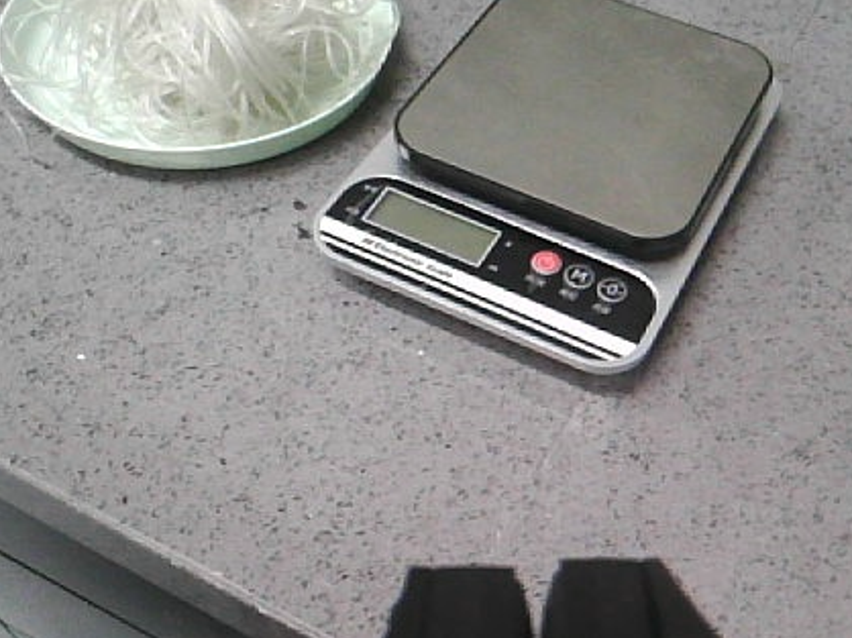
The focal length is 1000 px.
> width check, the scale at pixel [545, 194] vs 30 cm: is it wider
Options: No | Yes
No
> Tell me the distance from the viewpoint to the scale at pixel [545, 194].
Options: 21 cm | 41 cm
41 cm
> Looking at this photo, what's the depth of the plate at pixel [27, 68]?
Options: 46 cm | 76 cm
46 cm
